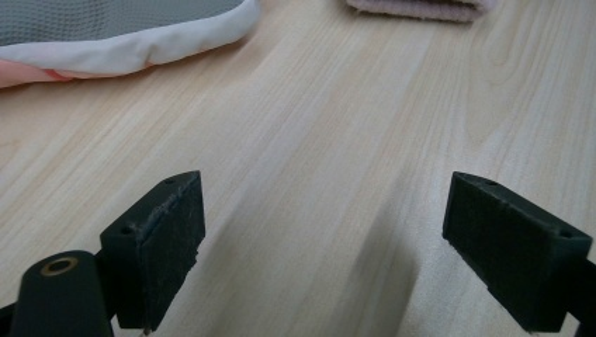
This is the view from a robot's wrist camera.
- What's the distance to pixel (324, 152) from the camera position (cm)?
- I'd say 13.0 centimetres.
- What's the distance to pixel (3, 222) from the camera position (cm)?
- I'd say 11.1 centimetres.
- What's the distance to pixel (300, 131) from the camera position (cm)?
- I'd say 13.4 centimetres.
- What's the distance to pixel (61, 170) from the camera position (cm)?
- I'd say 12.1 centimetres.
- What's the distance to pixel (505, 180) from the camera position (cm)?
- I'd say 12.9 centimetres.
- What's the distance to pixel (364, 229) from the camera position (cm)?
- I'd say 11.7 centimetres.
